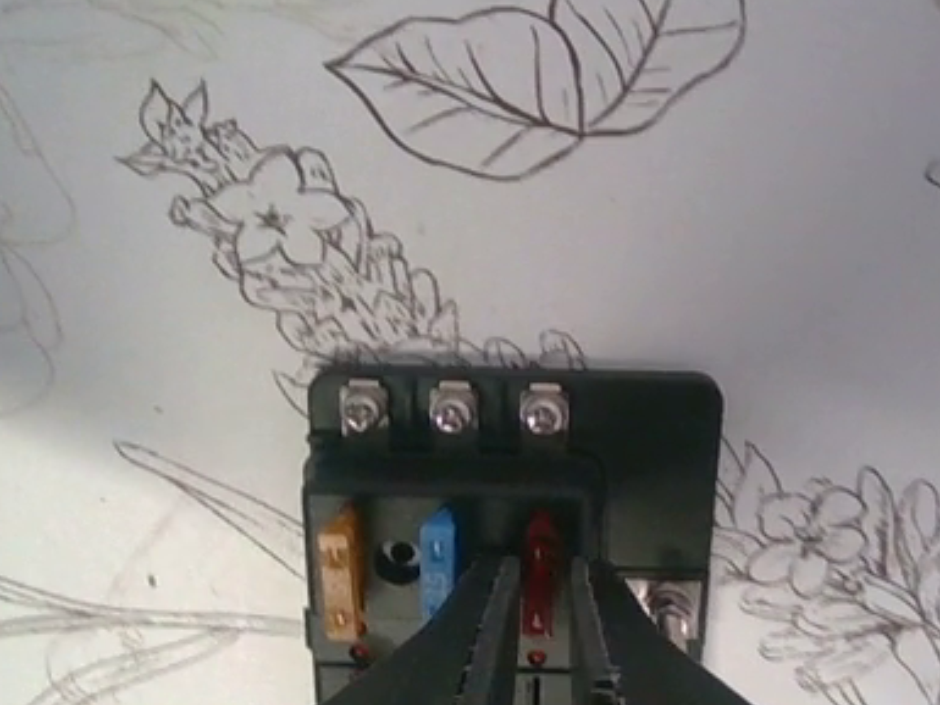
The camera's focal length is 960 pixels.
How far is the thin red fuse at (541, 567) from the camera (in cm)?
15.7
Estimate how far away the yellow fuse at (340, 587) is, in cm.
15.6
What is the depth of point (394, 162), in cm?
15.5
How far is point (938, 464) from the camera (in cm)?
17.1
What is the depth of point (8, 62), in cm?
15.0
